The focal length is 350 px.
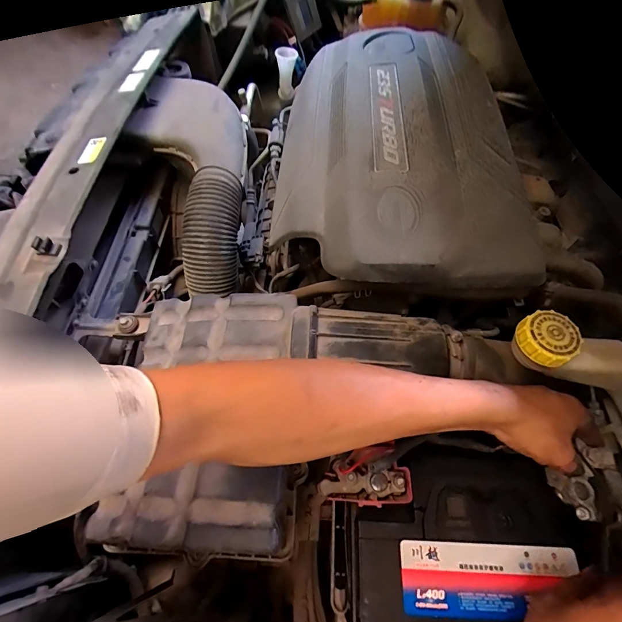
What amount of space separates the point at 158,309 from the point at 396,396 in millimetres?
324

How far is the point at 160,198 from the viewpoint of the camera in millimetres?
613

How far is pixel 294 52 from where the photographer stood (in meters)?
0.788

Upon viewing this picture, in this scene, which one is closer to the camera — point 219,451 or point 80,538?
point 219,451

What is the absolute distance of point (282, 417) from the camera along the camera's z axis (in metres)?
0.210

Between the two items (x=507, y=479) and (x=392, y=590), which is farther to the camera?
(x=507, y=479)

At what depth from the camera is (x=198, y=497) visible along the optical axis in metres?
0.312

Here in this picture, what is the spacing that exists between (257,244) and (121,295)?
238mm

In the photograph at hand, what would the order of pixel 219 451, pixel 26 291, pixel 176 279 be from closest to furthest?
pixel 219 451
pixel 26 291
pixel 176 279

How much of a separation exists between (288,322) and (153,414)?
0.230 meters

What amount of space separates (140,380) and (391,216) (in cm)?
32.7

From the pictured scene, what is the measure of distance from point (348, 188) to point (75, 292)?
0.383 metres

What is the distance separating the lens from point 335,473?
1.100ft

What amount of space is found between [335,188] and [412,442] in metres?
0.315

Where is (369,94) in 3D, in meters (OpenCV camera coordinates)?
(0.092, -0.338, 0.550)

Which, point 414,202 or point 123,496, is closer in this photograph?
point 123,496

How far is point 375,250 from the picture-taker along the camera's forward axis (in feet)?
1.290

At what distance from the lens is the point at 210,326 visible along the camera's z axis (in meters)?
0.406

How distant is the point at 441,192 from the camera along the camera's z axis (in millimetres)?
436

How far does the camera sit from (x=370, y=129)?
0.501 m

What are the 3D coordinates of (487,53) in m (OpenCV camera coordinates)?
(0.392, -0.574, 0.786)

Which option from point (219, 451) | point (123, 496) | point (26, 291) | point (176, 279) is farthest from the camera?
point (176, 279)

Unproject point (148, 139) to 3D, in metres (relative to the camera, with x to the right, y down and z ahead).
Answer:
(-0.242, -0.254, 0.523)
